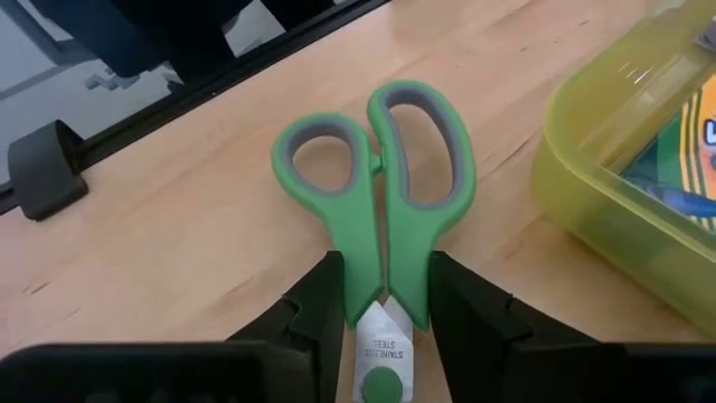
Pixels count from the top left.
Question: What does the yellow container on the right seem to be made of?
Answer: Translucent plastic

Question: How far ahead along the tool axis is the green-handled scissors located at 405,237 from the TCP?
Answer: 12 mm

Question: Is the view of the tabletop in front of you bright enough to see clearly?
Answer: Yes, the tabletop is well lit and easy to see.

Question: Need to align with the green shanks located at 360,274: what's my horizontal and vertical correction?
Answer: 9 mm to the left, then 6 mm down

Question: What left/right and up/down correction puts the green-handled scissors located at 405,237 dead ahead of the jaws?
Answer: 6 mm to the right, then 3 mm up

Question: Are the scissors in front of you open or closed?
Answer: The scissors look closed, with their handles close together.

